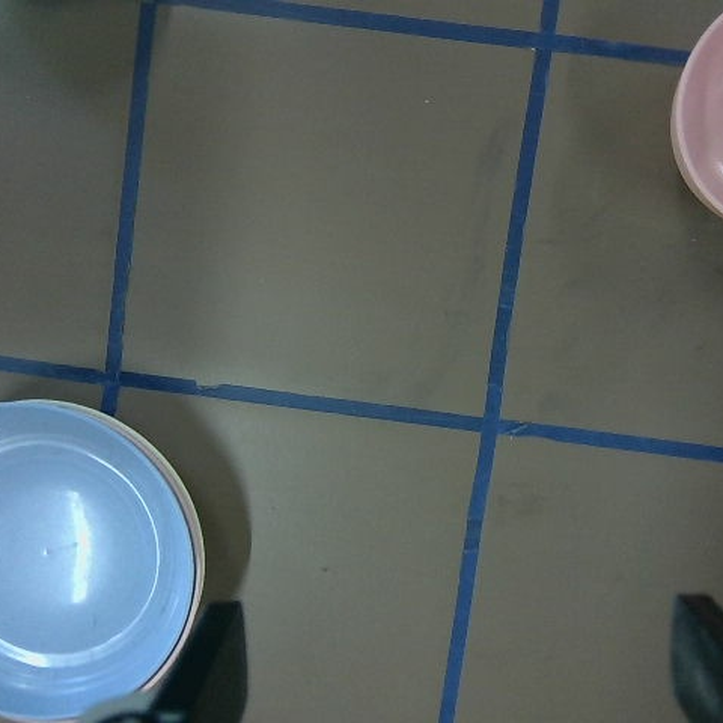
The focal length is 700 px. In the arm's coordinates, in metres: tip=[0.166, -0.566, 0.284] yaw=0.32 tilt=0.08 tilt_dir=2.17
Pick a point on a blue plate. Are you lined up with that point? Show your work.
Blue plate: pixel (56, 564)
Going straight down, the gripper lands at: (432, 435)
Error right in the image ~ -0.249 m
Error up in the image ~ -0.082 m
Image right, in the arm's axes = (cos(yaw), sin(yaw)) = (cos(0.32), sin(0.32)) = (0.949, 0.315)
Image up, in the arm's axes = (-sin(yaw), cos(yaw)) = (-0.315, 0.949)
Move = error right * image right + error up * image up = -0.249 * (0.949, 0.315) + (-0.082) * (-0.315, 0.949) = (-0.210, -0.156) m
Goal = tip + move = (0.166, -0.566) + (-0.210, -0.156) = (-0.044, -0.722) m
Length of the move = sqrt((-0.210)**2 + (-0.156)**2) = 0.262 m
Lined up (within 0.02 m)? 0.262 >= 0.02, so no
